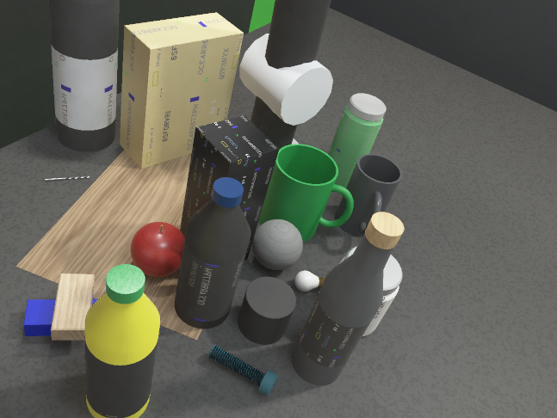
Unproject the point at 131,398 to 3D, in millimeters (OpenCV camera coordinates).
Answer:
(-137, 176, 497)

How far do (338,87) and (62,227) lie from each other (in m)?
0.66

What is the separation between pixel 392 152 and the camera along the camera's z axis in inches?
39.16

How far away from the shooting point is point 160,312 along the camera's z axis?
63.1 centimetres

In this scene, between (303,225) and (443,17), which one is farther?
(443,17)

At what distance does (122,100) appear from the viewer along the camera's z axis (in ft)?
2.55

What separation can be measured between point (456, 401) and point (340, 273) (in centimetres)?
24.9

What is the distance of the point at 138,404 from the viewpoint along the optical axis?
0.52m

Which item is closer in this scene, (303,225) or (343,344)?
(343,344)

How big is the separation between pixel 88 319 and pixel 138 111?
1.260 feet

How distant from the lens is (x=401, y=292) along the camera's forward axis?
2.445 feet

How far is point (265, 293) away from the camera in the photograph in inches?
24.39

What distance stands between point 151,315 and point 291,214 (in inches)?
12.32

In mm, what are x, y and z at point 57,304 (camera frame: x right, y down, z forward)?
(-232, 100, 559)

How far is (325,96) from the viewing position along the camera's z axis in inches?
30.71

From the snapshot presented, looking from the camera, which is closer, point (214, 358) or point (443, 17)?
point (214, 358)

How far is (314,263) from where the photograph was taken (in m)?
0.75
